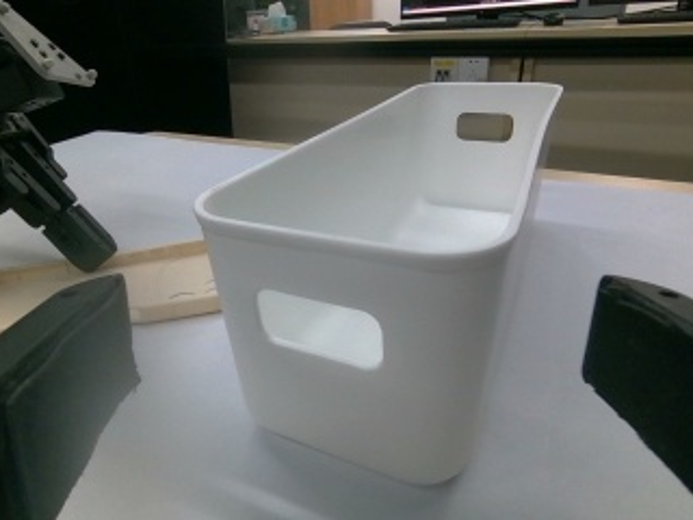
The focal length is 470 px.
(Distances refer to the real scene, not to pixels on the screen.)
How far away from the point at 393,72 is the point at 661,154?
2.635ft

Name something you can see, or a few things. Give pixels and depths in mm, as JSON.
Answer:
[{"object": "bin", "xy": [397, 269], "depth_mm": 116}]

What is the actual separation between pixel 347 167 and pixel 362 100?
144.9cm

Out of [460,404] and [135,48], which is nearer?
[460,404]

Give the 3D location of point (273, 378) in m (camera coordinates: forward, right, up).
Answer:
(0.163, -0.025, -0.041)

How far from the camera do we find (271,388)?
167 millimetres

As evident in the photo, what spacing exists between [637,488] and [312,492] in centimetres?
11.5

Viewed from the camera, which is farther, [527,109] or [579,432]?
[527,109]

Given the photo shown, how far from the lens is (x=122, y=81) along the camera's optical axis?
154.0cm

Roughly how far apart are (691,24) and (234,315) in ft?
4.44

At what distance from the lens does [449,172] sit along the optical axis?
1.234 ft

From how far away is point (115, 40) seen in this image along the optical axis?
4.866 ft

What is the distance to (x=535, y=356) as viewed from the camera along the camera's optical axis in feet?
0.77

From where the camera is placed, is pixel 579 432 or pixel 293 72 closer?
pixel 579 432

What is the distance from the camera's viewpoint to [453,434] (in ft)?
0.48

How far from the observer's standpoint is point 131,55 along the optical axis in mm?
1512

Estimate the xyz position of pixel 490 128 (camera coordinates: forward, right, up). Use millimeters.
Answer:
(1550, 461, 423)

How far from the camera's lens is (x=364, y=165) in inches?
10.69
